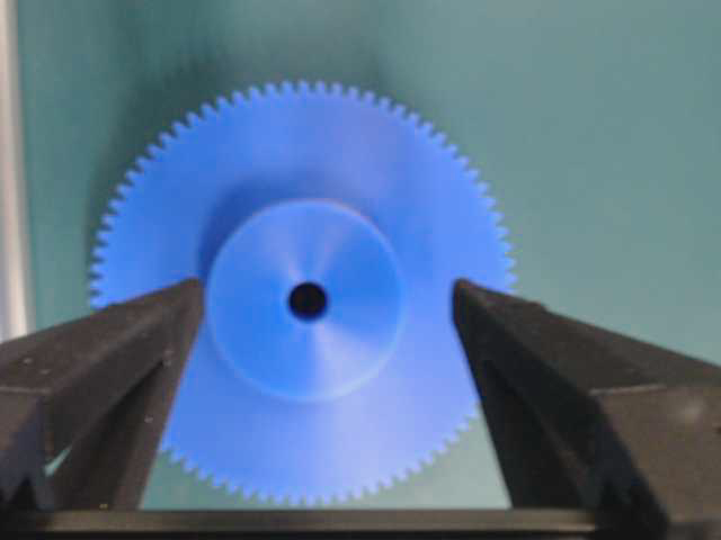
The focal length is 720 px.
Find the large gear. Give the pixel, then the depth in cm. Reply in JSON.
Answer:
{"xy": [306, 299], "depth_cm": 17.6}

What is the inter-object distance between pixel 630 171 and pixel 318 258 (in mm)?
84

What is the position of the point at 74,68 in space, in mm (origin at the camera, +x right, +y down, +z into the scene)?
(-67, -48, 175)

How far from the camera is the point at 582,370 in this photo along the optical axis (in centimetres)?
10.4

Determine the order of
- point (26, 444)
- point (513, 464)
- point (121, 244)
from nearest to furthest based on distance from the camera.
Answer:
point (26, 444) < point (513, 464) < point (121, 244)

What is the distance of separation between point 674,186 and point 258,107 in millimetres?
108

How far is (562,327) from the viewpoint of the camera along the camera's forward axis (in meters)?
0.124

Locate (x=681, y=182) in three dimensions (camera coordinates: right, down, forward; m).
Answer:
(0.086, -0.021, 0.184)

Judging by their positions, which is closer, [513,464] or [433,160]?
[513,464]

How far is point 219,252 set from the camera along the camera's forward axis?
0.546 feet

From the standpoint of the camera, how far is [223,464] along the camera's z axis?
182 millimetres

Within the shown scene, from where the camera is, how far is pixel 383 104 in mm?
177

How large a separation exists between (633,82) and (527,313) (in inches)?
3.26

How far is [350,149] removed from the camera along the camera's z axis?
176mm

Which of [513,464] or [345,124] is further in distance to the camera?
[345,124]

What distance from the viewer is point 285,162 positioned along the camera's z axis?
6.88 inches

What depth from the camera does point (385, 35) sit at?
0.177m

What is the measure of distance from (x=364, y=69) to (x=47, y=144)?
0.080 metres
